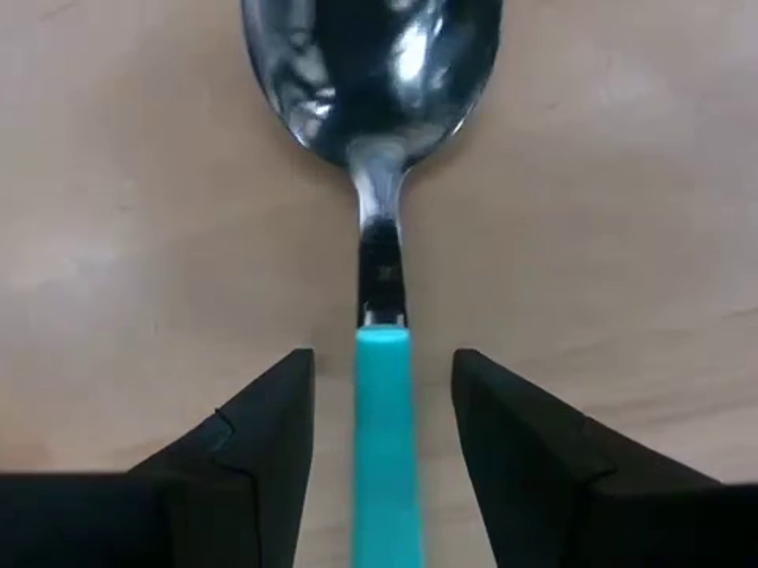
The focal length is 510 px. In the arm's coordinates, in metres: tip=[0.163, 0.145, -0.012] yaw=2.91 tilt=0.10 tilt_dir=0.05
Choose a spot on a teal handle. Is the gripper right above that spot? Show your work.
Teal handle: at (378, 456)
Spot straight below the gripper: (391, 377)
Gap right in the picture: about -0.003 m
Gap up in the picture: about -0.007 m
Picture right, in the arm's axes = (cos(yaw), sin(yaw)) = (cos(2.91), sin(2.91)) = (-0.973, 0.230)
Picture up, in the arm's axes = (-sin(yaw), cos(yaw)) = (-0.230, -0.973)
Move = gap right * picture right + gap up * picture up = -0.003 * (-0.973, 0.230) + (-0.007) * (-0.230, -0.973) = (0.005, 0.006) m
Goal = tip + move = (0.163, 0.145) + (0.005, 0.006) = (0.168, 0.151) m
Length of the move = sqrt(0.005^2 + 0.006^2) = 0.008 m
Lined up (within 0.02 m)? 0.008 < 0.02, so yes
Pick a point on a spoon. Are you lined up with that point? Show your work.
Spoon: at (370, 65)
Spot straight below the gripper: (391, 377)
Gap right in the picture: about -0.005 m
Gap up in the picture: about 0.060 m
Picture right, in the arm's axes = (cos(yaw), sin(yaw)) = (cos(2.91), sin(2.91)) = (-0.973, 0.230)
Picture up, in the arm's axes = (-sin(yaw), cos(yaw)) = (-0.230, -0.973)
Move = gap right * picture right + gap up * picture up = -0.005 * (-0.973, 0.230) + 0.060 * (-0.230, -0.973) = (-0.009, -0.060) m
Goal = tip + move = (0.163, 0.145) + (-0.009, -0.060) = (0.154, 0.085) m
Length of the move = sqrt((-0.009)^2 + (-0.060)^2) = 0.061 m
Lined up (within 0.02 m)? 0.061 >= 0.02, so no
